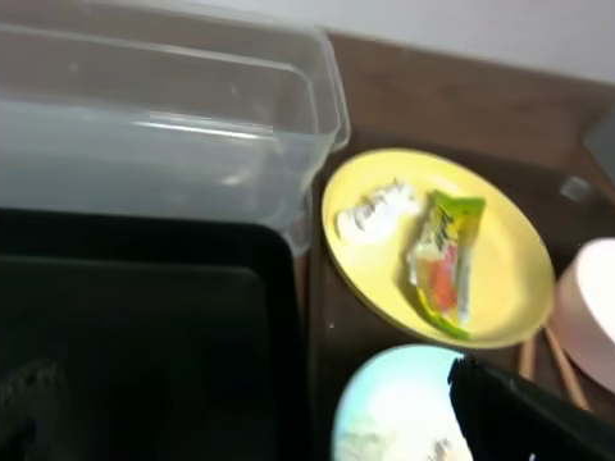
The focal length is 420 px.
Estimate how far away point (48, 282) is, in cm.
26.5
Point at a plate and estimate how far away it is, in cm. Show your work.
Location: (496, 301)
Edges: (331, 179), (544, 321)
Apparent span = √((544 − 331)² + (321 − 179)²) = 256 px
Actual span ≈ 18.3 cm
Depth = focal length × actual span / apparent span = 420 × 18.3 / 256 = 30.0 cm
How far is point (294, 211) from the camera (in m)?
0.305
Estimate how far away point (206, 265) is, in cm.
29.2
